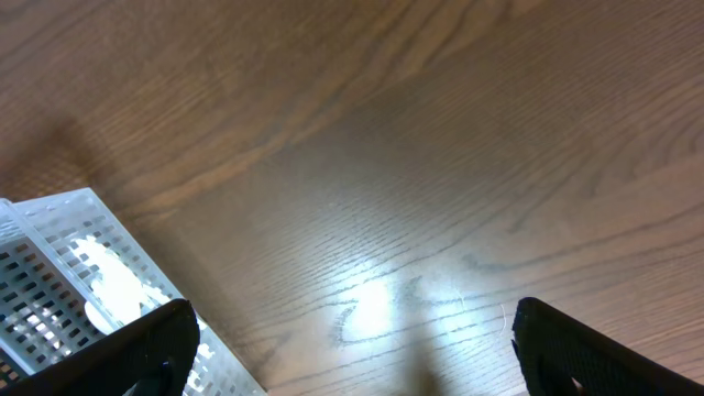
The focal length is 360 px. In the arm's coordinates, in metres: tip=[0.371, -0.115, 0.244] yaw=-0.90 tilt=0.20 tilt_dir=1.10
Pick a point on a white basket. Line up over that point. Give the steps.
White basket: at (79, 271)
Where the gripper would land: (372, 167)
Offset right in the image ≈ -0.253 m
Offset up in the image ≈ -0.084 m
Image right, in the arm's axes = (cos(yaw), sin(yaw)) = (cos(-0.90), sin(-0.90)) = (0.622, -0.783)
Image up, in the arm's axes = (-sin(yaw), cos(yaw)) = (0.783, 0.622)
Move = offset right × image right + offset up × image up = -0.253 × (0.622, -0.783) + (-0.084) × (0.783, 0.622) = (-0.223, 0.146) m
Goal = tip + move = (0.371, -0.115) + (-0.223, 0.146) = (0.148, 0.031) m
Distance to move = √((-0.223)² + 0.146²) = 0.267 m
Already lined up (within 0.02 m)? 0.267 ≥ 0.02, so no
